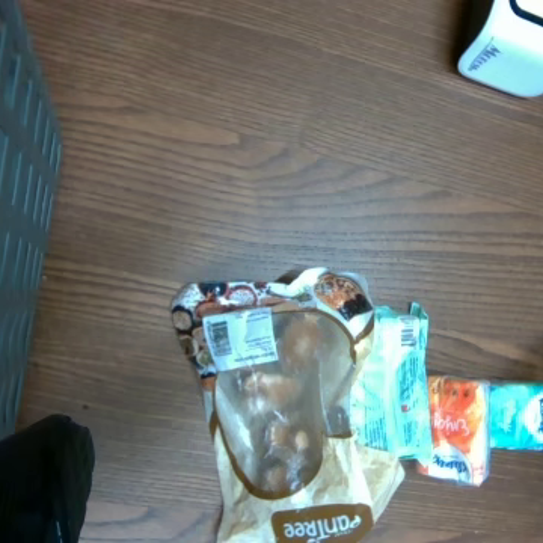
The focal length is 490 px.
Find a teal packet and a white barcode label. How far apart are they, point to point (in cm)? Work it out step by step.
Teal packet: at (519, 401), depth ≈ 40.0 cm
White barcode label: at (237, 332), depth ≈ 33.8 cm
Offset in the image plane ≈ 23.0 cm
Depth offset = 40.0 − 33.8 = 6.2 cm
Distance = √(offset in the image plane² + depth offset²) = √(23.0² + 6.2²) = 23.8 cm
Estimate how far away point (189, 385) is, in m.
0.361
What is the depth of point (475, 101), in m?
0.441
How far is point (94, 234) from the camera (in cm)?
35.2
